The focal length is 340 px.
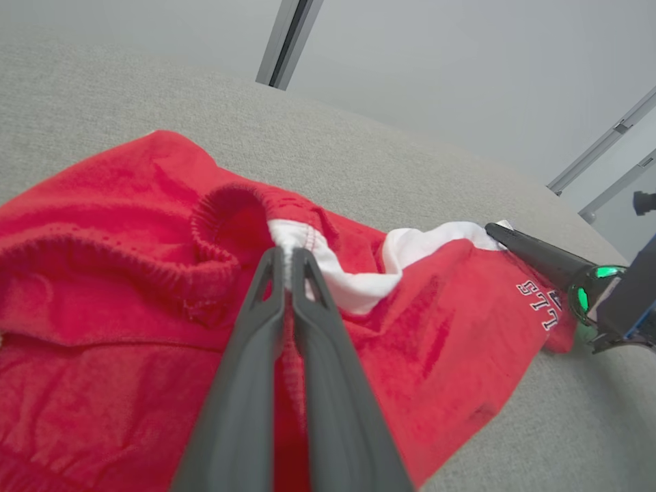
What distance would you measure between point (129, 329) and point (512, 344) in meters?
0.200

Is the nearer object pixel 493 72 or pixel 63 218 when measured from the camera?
pixel 63 218

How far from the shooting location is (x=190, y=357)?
12.3 cm

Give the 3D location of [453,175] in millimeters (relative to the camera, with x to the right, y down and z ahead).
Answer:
(145, -82, 400)

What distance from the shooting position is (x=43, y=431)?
0.093m

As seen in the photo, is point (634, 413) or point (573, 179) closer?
point (634, 413)

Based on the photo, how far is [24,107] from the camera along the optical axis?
0.175 metres

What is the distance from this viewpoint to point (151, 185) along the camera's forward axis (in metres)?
0.153

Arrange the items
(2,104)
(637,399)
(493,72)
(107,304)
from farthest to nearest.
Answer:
(493,72) → (637,399) → (2,104) → (107,304)

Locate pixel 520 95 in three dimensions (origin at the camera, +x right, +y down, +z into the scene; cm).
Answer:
(48.0, -37.7, 85.6)

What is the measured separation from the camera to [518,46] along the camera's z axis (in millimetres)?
755

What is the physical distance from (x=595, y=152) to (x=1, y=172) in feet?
4.551

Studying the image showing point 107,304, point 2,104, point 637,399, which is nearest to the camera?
point 107,304

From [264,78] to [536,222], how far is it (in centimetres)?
53.6

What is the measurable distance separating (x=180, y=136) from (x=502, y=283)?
218 mm

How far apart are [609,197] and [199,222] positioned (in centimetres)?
135.8

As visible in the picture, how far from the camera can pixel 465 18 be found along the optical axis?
0.679m

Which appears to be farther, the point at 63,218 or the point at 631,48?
the point at 631,48

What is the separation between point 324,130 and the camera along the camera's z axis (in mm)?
331

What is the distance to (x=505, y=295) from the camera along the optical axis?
219mm

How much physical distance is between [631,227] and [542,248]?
110.3 centimetres

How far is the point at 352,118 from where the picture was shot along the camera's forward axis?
1.333ft

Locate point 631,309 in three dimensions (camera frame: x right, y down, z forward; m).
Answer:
(0.182, 0.038, 0.211)
